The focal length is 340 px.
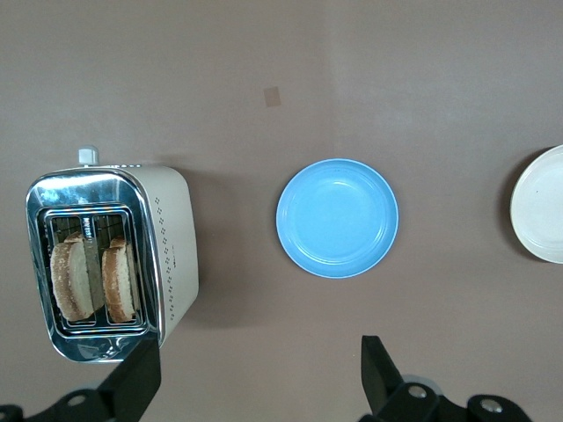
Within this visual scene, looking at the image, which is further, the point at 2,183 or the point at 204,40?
the point at 2,183

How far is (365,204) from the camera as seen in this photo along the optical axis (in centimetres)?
56.5

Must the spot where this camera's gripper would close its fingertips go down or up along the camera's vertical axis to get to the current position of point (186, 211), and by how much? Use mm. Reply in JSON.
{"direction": "up", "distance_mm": 68}

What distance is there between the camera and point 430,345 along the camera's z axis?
61.1 cm

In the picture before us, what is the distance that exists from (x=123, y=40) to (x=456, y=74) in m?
0.54

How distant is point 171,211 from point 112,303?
0.15 meters

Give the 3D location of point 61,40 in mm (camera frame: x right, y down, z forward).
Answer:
(-362, -283, 549)

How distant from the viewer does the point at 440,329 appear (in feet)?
1.99

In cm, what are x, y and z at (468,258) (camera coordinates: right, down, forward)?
(31.8, 7.6, 58.5)

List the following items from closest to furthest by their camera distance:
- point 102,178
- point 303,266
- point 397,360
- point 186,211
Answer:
point 102,178, point 186,211, point 303,266, point 397,360

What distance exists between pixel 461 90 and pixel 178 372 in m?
0.70

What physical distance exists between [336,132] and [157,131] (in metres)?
0.30

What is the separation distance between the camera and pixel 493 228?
1.890 feet

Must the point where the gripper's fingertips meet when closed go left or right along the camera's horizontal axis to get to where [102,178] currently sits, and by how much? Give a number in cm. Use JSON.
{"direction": "left", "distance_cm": 20.1}

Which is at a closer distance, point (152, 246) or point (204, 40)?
point (152, 246)

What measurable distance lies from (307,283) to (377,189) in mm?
202

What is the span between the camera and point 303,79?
1.798 feet

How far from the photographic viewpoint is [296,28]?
53.7 cm

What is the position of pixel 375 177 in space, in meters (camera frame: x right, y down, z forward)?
(0.147, -0.061, 0.551)

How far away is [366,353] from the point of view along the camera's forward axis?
0.14m

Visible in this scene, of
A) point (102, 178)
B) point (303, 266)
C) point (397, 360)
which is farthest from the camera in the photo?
point (397, 360)

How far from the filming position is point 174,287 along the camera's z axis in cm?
46.7

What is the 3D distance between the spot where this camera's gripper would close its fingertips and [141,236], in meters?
0.29

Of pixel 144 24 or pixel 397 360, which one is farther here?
pixel 397 360

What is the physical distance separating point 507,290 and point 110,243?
0.64m

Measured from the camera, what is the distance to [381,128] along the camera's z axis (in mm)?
556

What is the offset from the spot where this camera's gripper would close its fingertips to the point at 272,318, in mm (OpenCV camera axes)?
(-11, 124, 447)
